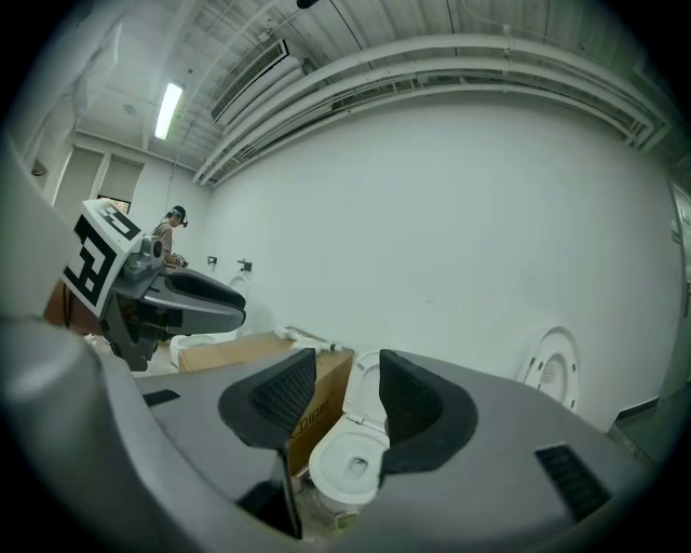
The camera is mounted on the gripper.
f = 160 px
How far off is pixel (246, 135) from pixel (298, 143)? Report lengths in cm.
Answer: 66.8 cm
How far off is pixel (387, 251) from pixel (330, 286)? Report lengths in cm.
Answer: 45.0 cm
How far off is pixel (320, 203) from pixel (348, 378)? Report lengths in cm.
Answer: 128.9 cm
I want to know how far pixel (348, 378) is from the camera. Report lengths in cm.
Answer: 95.1 cm
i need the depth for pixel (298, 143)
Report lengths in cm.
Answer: 147.0 cm
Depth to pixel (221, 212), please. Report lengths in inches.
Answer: 86.6 in
